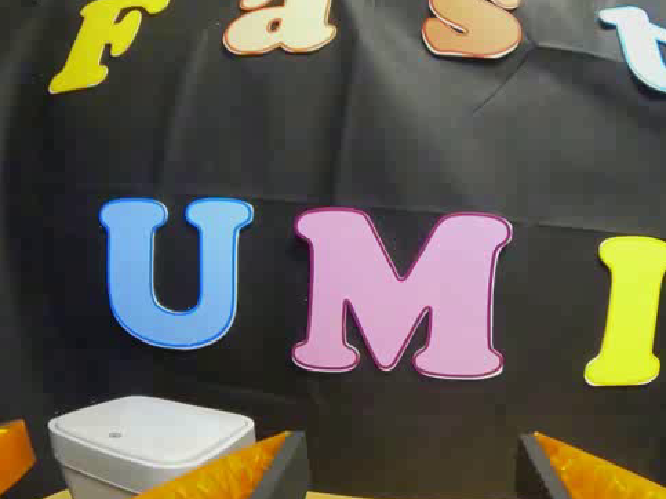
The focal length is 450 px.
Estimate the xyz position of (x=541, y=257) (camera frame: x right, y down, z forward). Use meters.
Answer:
(0.335, 0.012, 0.655)

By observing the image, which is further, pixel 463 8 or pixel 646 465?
pixel 463 8

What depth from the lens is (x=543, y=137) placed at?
0.69 meters

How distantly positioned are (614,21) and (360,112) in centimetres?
64.1

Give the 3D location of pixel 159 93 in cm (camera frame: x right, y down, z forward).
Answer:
(-37.3, -36.7, 81.8)

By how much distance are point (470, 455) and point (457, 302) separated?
1.038 ft

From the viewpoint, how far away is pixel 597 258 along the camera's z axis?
2.095 feet

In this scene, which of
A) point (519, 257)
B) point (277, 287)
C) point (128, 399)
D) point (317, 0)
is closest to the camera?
point (128, 399)

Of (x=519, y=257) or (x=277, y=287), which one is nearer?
(x=519, y=257)

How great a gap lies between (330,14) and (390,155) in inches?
15.94

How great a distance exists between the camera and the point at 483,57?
744mm

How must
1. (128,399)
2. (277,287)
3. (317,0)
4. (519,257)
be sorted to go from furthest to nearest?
(317,0)
(277,287)
(519,257)
(128,399)

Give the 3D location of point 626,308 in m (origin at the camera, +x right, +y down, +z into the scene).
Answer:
(0.492, 0.111, 0.617)

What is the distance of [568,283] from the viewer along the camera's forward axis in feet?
2.10

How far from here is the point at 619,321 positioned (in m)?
0.62

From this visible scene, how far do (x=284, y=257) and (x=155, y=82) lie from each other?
51.8 cm

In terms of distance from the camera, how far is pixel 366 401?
27.23 inches

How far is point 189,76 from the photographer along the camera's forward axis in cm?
82.4

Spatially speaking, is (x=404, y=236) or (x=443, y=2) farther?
(x=443, y=2)

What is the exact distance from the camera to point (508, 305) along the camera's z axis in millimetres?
654

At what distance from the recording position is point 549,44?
2.380ft

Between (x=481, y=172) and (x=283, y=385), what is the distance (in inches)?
20.88

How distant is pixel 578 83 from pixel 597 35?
0.590 ft
